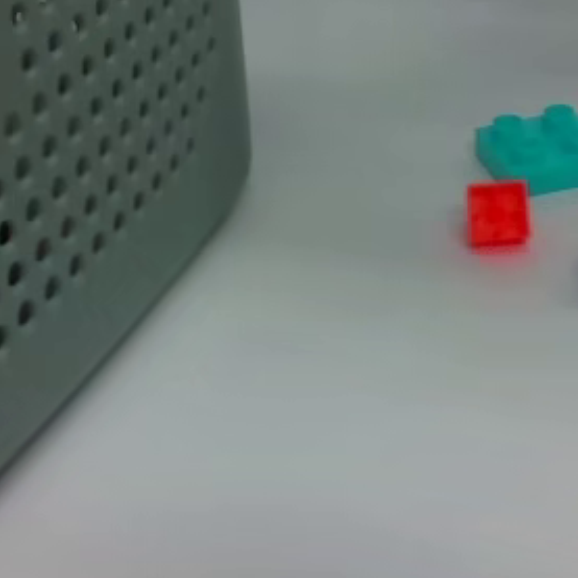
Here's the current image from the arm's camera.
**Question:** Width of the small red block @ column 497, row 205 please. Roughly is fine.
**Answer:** 16mm

